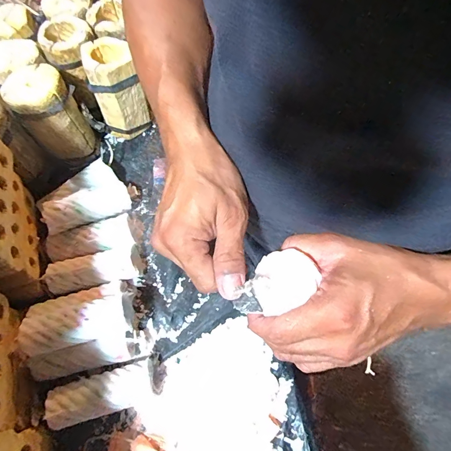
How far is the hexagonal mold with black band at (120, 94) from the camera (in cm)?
59.5
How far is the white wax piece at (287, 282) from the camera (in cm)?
25.5
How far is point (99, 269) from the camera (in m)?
0.496
